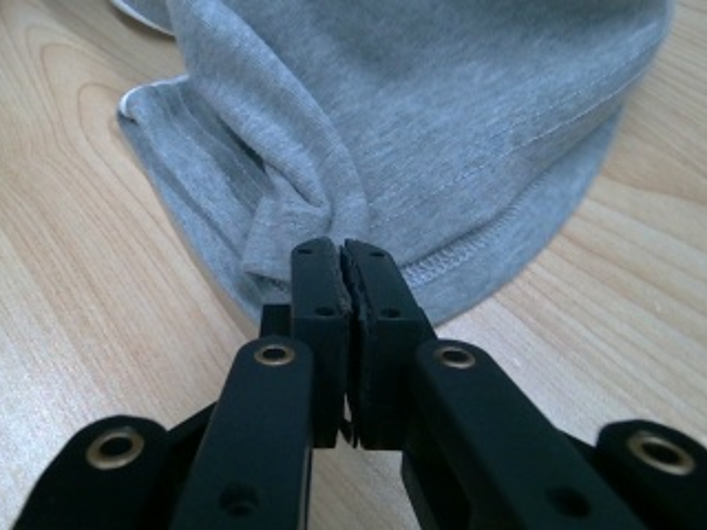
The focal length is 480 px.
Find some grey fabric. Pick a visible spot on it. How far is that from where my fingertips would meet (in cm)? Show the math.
Where the fingertips would meet: at (335, 292), depth: about 11.2 cm
Grey fabric: at (394, 124), depth: about 14.9 cm
Ahead = object depth - fingertip depth = 14.9 - 11.2 = 3.7 cm
Right of the fingertips: about 2.1 cm
Down from the fingertips: about -5.0 cm
Total distance = sqrt(ahead^2 + right^2 + down^2) = sqrt(3.7^2 + 2.1^2 + (-5.0)^2) = 6.6 cm
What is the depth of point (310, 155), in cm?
13.2
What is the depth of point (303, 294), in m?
0.083
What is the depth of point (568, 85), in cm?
14.6
